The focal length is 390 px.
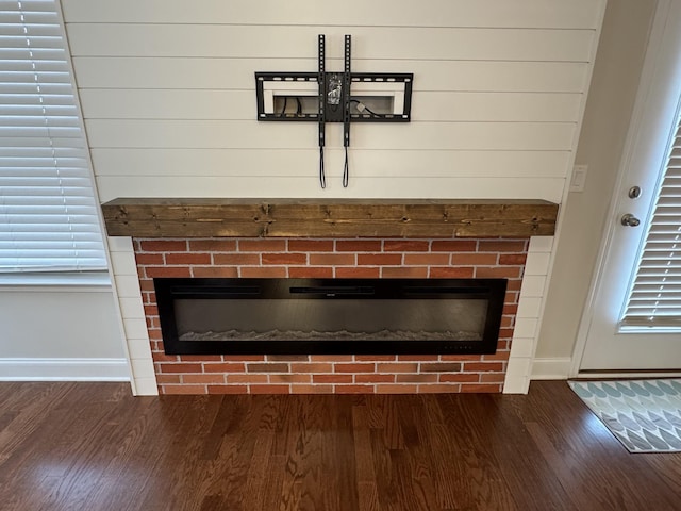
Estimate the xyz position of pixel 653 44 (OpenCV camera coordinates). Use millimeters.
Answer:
(1404, -946, 1752)

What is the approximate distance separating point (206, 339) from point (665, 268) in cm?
245

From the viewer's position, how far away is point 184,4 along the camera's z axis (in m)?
1.53

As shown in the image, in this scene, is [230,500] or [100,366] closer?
[230,500]

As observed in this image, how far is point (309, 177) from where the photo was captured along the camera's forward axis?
69.1 inches

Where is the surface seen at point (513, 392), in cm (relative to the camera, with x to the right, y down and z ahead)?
(94, 75, 213)

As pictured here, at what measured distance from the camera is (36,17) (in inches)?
68.1

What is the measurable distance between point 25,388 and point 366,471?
1910mm

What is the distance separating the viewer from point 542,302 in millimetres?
1971

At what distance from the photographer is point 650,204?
1.97 metres

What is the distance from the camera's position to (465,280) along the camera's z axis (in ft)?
6.31

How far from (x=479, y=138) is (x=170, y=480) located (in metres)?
1.94

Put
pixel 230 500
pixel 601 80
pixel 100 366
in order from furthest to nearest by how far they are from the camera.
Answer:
pixel 100 366 → pixel 601 80 → pixel 230 500

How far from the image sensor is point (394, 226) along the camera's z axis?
1.71 meters

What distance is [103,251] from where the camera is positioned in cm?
206

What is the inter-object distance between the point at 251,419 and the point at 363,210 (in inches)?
45.8

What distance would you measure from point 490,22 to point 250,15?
96 centimetres

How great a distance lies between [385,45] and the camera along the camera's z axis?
62.6 inches

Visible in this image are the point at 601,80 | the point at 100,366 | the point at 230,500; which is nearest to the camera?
the point at 230,500

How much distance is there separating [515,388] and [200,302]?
1.73 meters

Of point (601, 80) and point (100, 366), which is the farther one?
point (100, 366)

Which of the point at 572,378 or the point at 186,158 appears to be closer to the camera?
the point at 186,158

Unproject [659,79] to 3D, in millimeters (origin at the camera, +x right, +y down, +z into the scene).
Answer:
(1461, -807, 1793)
